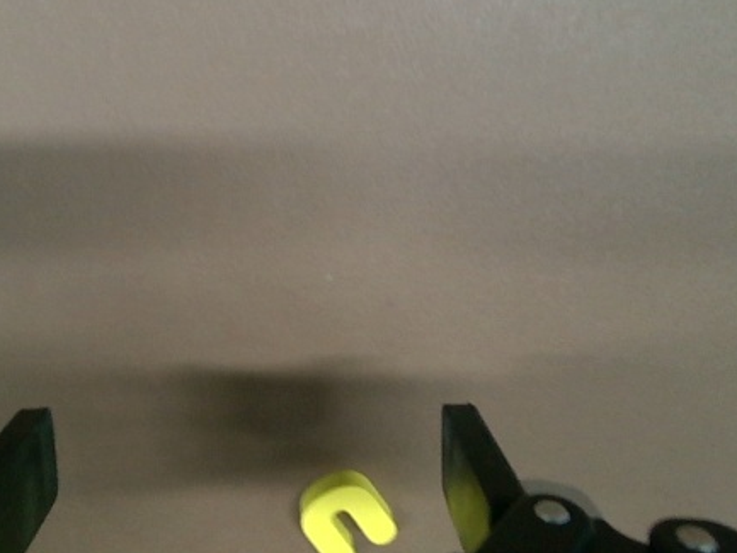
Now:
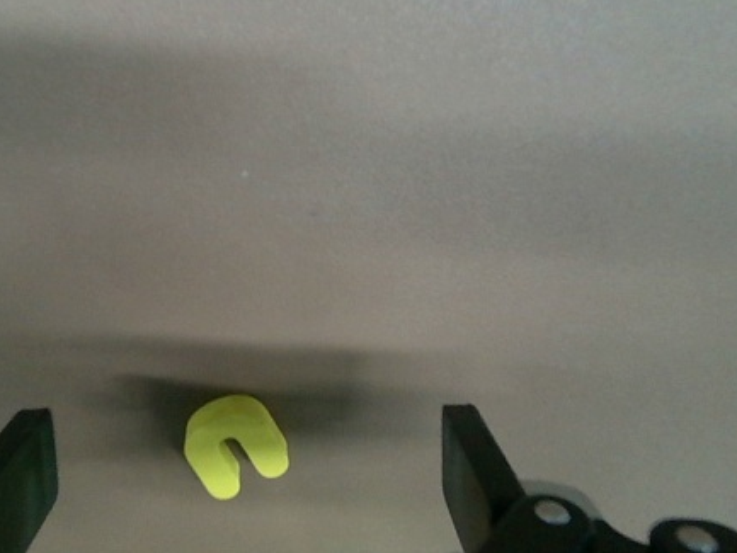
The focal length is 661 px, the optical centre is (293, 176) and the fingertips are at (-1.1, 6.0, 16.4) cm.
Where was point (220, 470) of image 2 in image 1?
[335, 541]
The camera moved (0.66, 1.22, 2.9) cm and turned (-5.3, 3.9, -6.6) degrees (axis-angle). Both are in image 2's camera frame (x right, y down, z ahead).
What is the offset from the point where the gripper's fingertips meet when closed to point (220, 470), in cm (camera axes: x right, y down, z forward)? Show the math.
In image 1: (335, 541)
Lens distortion: small
Corrected for the turn = (335, 541) rotated by (5.3, -3.9, 6.6) degrees = (252, 465)
Parallax in x = 252 - 220 = 32 px
Pixels from centre = 252 - 293 = -41 px
Depth = (focal length * move right - pixels from centre * move ahead) / parallax = (661 * 0.66 - (-41) * 2.9) / 32 = (436.26 - (-118.9)) / 32 = 555.16 / 32 = 17.3 cm
Right of the camera = (x - centre x) * depth / focal length = (220 - 293) * 17.3 / 661 = -1.9 cm
Down from the camera = (y - centre y) * depth / focal length = (470 - 176) * 17.3 / 661 = 7.7 cm
From the fingertips = (right, down, depth) - fingertips = (-1.9, 7.7, 17.3) - (-1.1, 6.0, 16.4) = (-0.8, 1.7, 0.9) cm
Would the fingertips close on that exact spot? no
